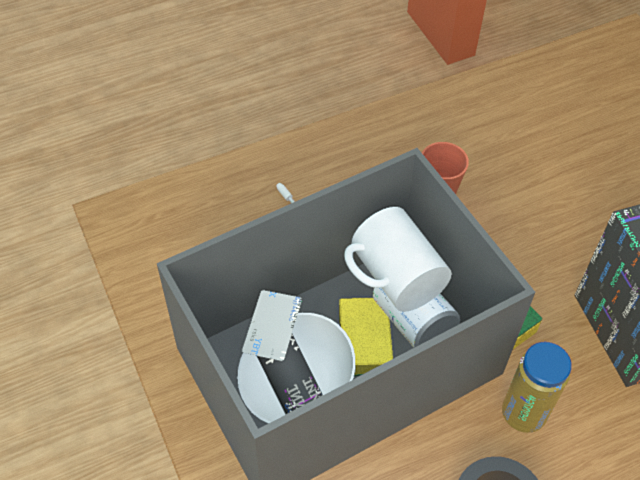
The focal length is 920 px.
What's the range from the camera to the jar at (x=536, y=386), in meters? Roughly is fine. Reply in plain English. -> 1.1 metres from the camera.
From where this photo was taken, how far away is the mug at (x=398, y=259), in meters? Roughly is fine. Reply in plain English. -> About 1.2 metres.
Which is closer to where the photo was taken from, pixel (x=628, y=159) or the sponge at (x=366, y=332)? Reply in plain English. -> The sponge at (x=366, y=332) is in front.
Calculate the distance from the mug at (x=398, y=259) to the card at (x=272, y=325). Use meters. Roughly is fine. Reply in plain English. -> Roughly 0.2 metres.
